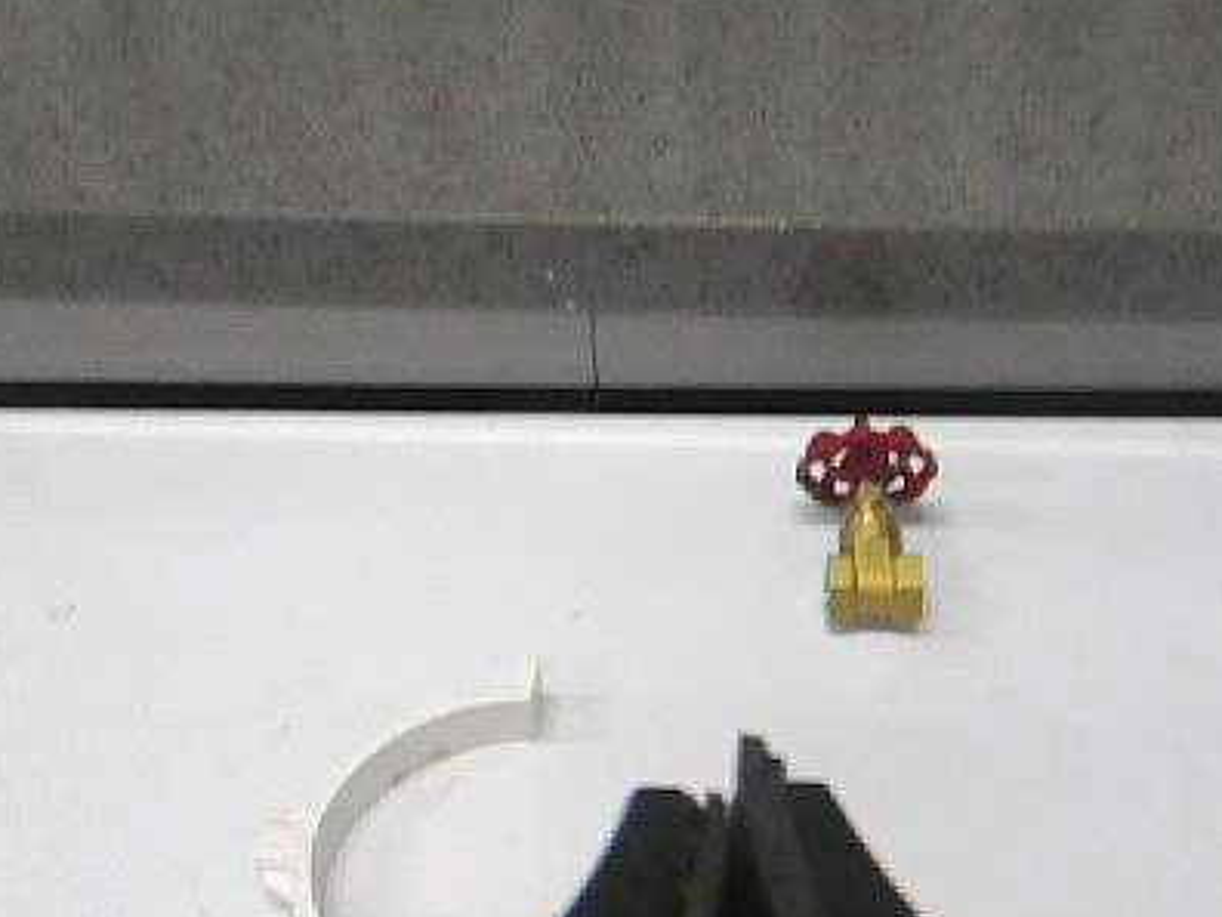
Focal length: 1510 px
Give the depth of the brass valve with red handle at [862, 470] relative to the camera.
The brass valve with red handle at [862, 470] sits about 0.558 m away.
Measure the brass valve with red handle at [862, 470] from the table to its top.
It's 0.036 m tall.
